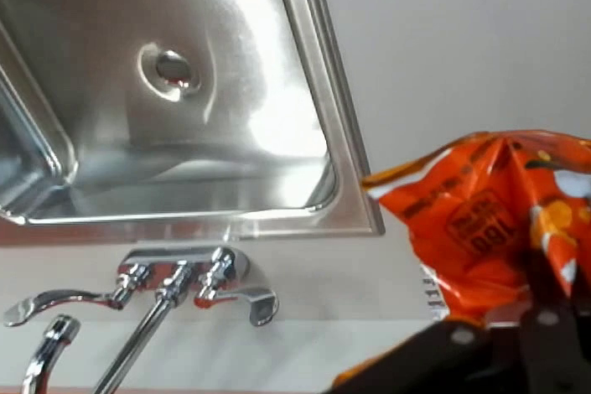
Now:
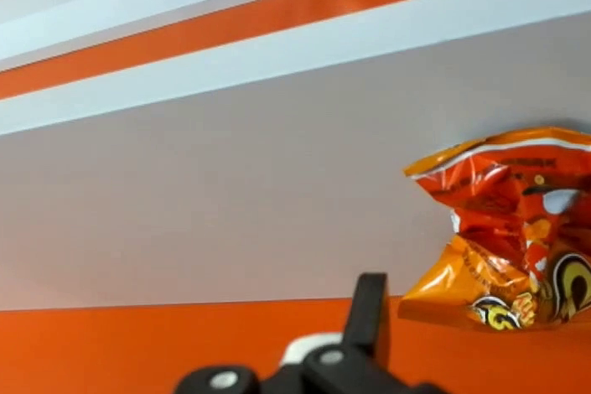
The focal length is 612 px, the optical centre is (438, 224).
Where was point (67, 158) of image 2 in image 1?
out of view
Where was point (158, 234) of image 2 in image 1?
out of view
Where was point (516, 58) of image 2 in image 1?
out of view
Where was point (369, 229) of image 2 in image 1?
out of view
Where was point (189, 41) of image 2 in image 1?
out of view
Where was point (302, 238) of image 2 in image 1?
out of view
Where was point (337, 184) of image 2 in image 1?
out of view
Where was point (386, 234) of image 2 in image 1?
out of view
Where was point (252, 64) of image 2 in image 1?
out of view
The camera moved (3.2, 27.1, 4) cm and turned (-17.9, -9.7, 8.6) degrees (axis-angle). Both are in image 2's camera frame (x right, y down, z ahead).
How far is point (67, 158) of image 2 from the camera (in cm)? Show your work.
In image 1: out of view, so can't triangulate
Estimated depth ≈ 30.6 cm
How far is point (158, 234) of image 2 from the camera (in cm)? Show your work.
In image 1: out of view, so can't triangulate
Estimated depth ≈ 36.9 cm
